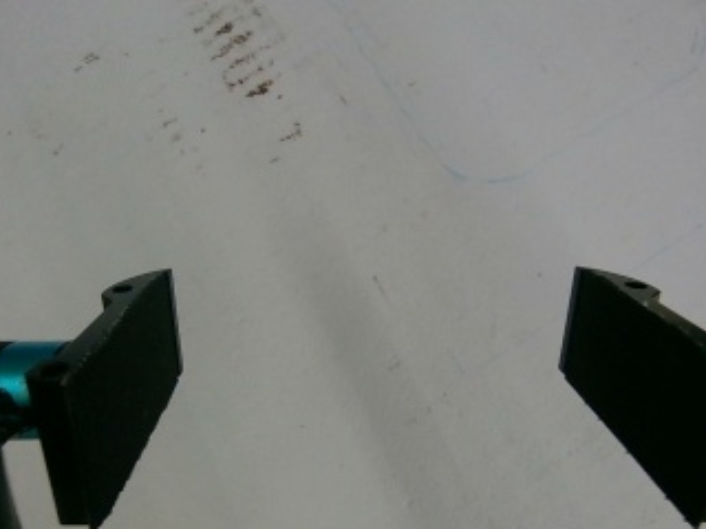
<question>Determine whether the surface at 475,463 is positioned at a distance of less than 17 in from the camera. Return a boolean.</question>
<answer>True</answer>
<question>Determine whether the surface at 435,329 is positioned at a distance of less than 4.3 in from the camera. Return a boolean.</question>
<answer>False</answer>
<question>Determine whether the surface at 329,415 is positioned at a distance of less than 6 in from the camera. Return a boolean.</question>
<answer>False</answer>
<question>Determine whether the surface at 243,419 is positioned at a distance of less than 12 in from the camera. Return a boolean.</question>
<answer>True</answer>
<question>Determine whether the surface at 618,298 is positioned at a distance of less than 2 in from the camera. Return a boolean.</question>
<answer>False</answer>
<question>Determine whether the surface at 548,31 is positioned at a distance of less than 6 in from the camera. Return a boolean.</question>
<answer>False</answer>
